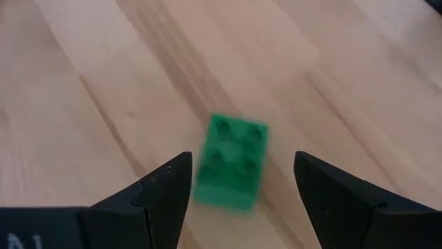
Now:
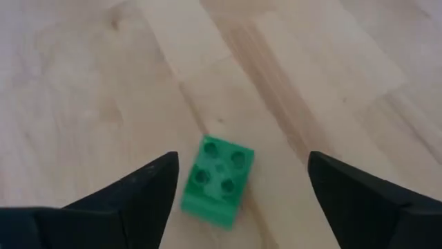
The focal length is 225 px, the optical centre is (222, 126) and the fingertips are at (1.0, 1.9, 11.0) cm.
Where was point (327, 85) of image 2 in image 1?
[241, 63]
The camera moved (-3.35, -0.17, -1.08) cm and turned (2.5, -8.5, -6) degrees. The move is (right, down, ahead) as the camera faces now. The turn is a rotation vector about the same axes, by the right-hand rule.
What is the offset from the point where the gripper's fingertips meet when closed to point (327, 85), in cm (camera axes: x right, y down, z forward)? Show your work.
Same point in image 1: (241, 63)
Lens distortion: small
With the camera's turn undone = (241, 63) rotated by (-2.5, 8.5, 6) degrees = (281, 76)
Parallax in x = 281 - 327 = -46 px
Pixels from centre = 281 - 222 = 59 px
Depth = (focal length * move right - pixels from centre * move ahead) / parallax = (225 * (-3.35) - 59 * (-1.08)) / (-46) = (-753.75 - (-63.72)) / (-46) = -690.03 / (-46) = 15.0 cm
Right of the camera = (x - centre x) * depth / focal length = (327 - 222) * 15.0 / 225 = 7.0 cm
Down from the camera = (y - centre y) * depth / focal length = (85 - 126) * 15.0 / 225 = -2.7 cm
Offset = (right, down, depth) - fingertips = (7.0, -2.7, 15.0) - (1.0, 1.9, 11.0) = (6.0, -4.6, 4.0) cm
Would the fingertips close on that exact spot? no
